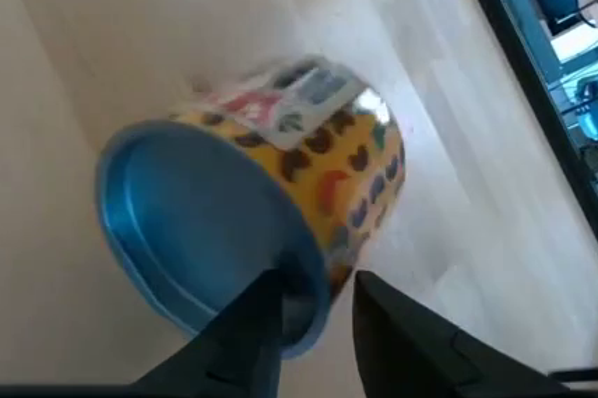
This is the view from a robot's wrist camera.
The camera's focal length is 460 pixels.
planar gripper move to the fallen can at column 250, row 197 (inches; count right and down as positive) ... (-0.7, -0.9)
